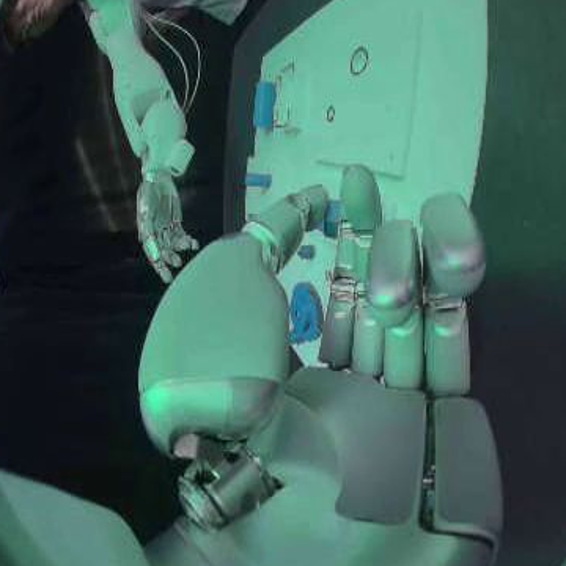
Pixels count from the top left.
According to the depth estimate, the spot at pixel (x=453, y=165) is 0.100 metres from the camera.
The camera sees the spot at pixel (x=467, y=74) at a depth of 0.072 metres.
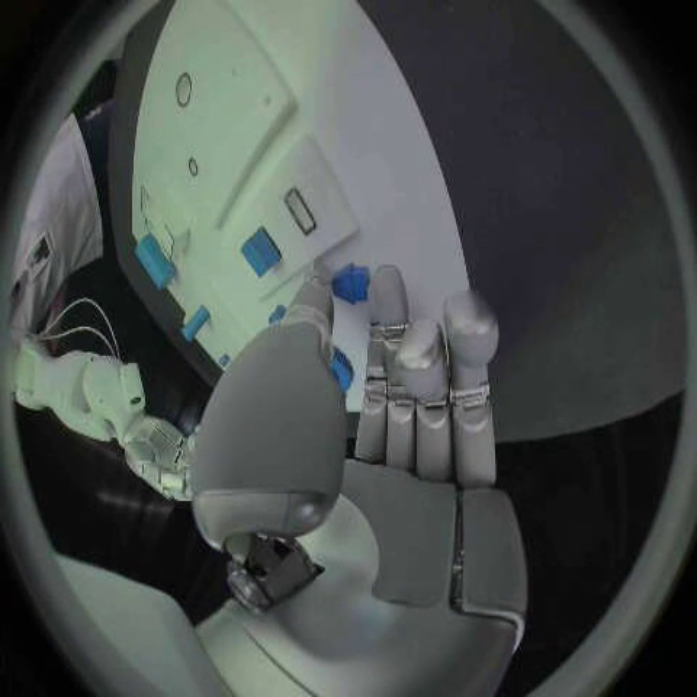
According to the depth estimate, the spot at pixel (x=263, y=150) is 0.090 metres from the camera.
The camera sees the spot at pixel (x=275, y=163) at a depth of 0.098 metres.
